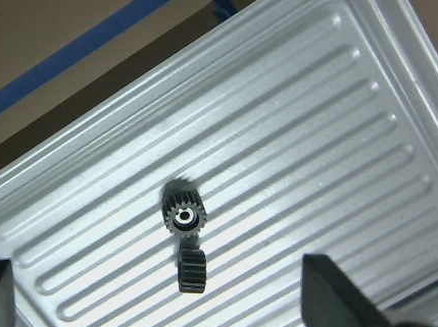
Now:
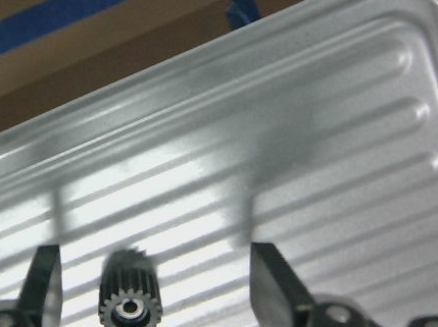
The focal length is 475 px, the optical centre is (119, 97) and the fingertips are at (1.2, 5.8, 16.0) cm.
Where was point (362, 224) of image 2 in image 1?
[331, 135]
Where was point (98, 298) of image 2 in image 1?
[162, 215]
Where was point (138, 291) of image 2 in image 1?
[188, 202]
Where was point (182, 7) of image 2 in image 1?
[184, 14]
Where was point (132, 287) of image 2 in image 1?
[184, 201]
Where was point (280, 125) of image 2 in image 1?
[263, 78]
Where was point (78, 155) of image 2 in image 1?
[133, 121]
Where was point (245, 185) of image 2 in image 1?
[247, 122]
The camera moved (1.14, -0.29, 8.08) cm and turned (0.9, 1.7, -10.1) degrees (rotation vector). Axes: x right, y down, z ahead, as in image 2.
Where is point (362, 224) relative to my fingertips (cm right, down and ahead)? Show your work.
Same point in image 1: (331, 135)
Lens distortion: small
Without the rotation = (331, 135) rotated by (-0.9, -1.7, 10.1) degrees = (304, 177)
Disparity in x = 304 - 362 = -58 px
Pixels from centre = 304 - 119 = 185 px
Depth = (focal length × move right - pixels from centre × move ahead) / disparity = (475 × 1.14 - 185 × 8.08) / (-58) = (541.5 - 1494.8) / (-58) = -953.3 / (-58) = 16.4 cm
Right of the camera = (x - centre x) × depth / focal length = (362 - 119) × 16.4 / 475 = 8.4 cm
Down from the camera = (y - centre y) × depth / focal length = (224 - 97) × 16.4 / 475 = 4.4 cm
From the fingertips = (right, down, depth) - fingertips = (8.4, 4.4, 16.4) - (1.2, 5.8, 16.0) = (7.2, -1.4, 0.4) cm
Is that point where the fingertips would close? no
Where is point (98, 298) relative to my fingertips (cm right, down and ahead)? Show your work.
Same point in image 1: (162, 215)
Lens distortion: small
Without the rotation = (162, 215) rotated by (-0.9, -1.7, 10.1) degrees = (126, 227)
Disparity in y = 227 - 298 = -71 px
Pixels from centre = 227 - 97 = 130 px
Depth = (focal length × move down - pixels from centre × move ahead) / disparity = (475 × (-0.29) - 130 × 8.08) / (-71) = (-137.75 - 1050.4) / (-71) = -1188.15 / (-71) = 16.7 cm
Right of the camera = (x - centre x) × depth / focal length = (98 - 119) × 16.7 / 475 = -0.7 cm
Down from the camera = (y - centre y) × depth / focal length = (298 - 97) × 16.7 / 475 = 7.1 cm
From the fingertips = (right, down, depth) - fingertips = (-0.7, 7.1, 16.7) - (1.2, 5.8, 16.0) = (-1.9, 1.3, 0.7) cm
Is that point where the fingertips would close? maybe
